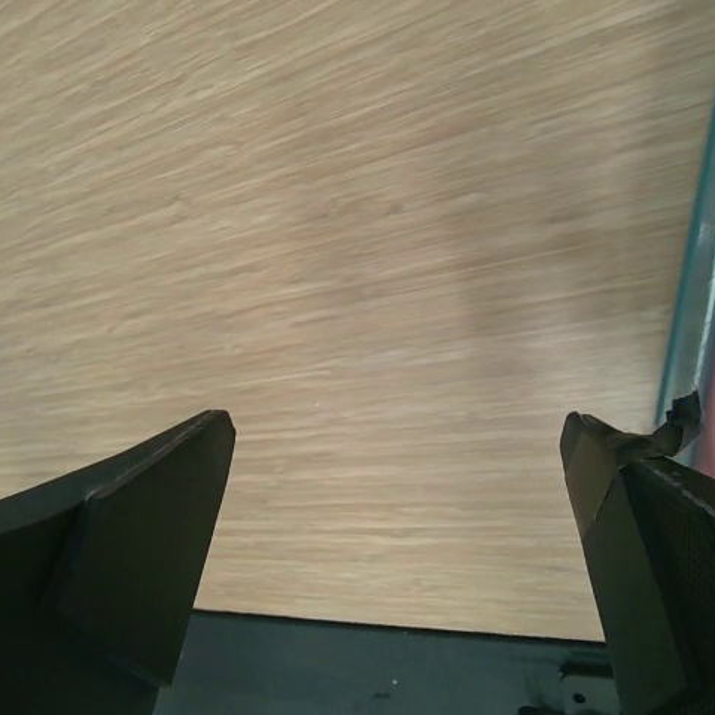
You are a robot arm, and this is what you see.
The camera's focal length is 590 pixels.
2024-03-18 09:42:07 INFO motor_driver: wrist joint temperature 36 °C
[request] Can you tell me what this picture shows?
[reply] Two dark gripper fingers reach over a light wood-grain surface, with a clear, teal-edged object partly visible at the right and a dark area along the bottom.
[request] What depth would a depth sensor at the camera report for the point at pixel x=712, y=209?
[reply] As far as I can tell, the point at pixel x=712, y=209 is 17.4 cm from the camera.
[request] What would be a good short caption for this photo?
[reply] Gripper over a wooden surface
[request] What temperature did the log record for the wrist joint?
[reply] The log recorded a wrist joint temperature of 36 °C.
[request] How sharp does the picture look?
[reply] Somewhat soft and grainy
